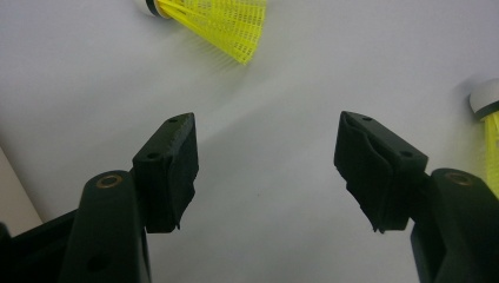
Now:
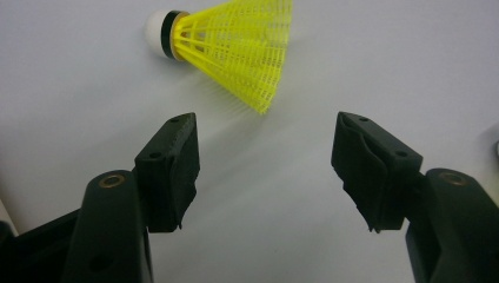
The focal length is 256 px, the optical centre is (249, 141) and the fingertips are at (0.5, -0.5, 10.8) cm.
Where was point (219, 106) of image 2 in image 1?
[204, 62]
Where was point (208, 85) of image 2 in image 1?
[194, 42]
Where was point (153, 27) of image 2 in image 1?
out of view
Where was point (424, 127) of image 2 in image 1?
[400, 81]
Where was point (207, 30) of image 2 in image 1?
out of view
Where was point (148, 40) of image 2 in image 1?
[135, 1]
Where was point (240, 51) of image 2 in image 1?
out of view
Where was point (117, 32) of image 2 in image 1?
out of view
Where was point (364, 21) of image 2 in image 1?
out of view
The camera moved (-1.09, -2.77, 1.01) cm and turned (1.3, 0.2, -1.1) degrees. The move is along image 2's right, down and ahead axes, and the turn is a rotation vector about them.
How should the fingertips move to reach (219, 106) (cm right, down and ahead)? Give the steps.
In image 1: (204, 62)
Lens distortion: small
Corrected for the turn = (204, 62) rotated by (-1.3, -0.2, 1.1) degrees = (205, 67)
Shift in y = 67 − 106 = -39 px
Pixels from centre = 67 − 141 = -74 px
Depth = (focal length × move down − pixels from centre × move ahead) ÷ shift = (256 × (-2.77) − (-74) × 1.01) ÷ (-39) = (-709.12 − (-74.74)) ÷ (-39) = -634.38 ÷ (-39) = 16.3 cm
Right of the camera = (x − centre x) × depth ÷ focal length = (219 − 249) × 16.3 ÷ 256 = -1.9 cm
Down from the camera = (y − centre y) × depth ÷ focal length = (106 − 141) × 16.3 ÷ 256 = -2.2 cm
From the fingertips = (right, down, depth) − fingertips = (-1.9, -2.2, 16.3) − (0.5, -0.5, 10.8) = (-2.4, -1.7, 5.5) cm
If I closed now, would that point be between the fingertips? no
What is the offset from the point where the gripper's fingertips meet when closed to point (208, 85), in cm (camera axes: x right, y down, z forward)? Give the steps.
In image 1: (194, 42)
Lens distortion: small
Corrected for the turn = (194, 42) rotated by (-1.3, -0.2, 1.1) degrees = (195, 48)
Shift in y = 48 − 85 = -37 px
Pixels from centre = 48 − 141 = -93 px
Depth = (focal length × move down − pixels from centre × move ahead) ÷ shift = (256 × (-2.77) − (-93) × 1.01) ÷ (-37) = (-709.12 − (-93.93)) ÷ (-37) = -615.19 ÷ (-37) = 16.6 cm
Right of the camera = (x − centre x) × depth ÷ focal length = (208 − 249) × 16.6 ÷ 256 = -2.7 cm
Down from the camera = (y − centre y) × depth ÷ focal length = (85 − 141) × 16.6 ÷ 256 = -3.6 cm
From the fingertips = (right, down, depth) − fingertips = (-2.7, -3.6, 16.6) − (0.5, -0.5, 10.8) = (-3.2, -3.1, 5.8) cm
If I closed now, would that point be between the fingertips? no
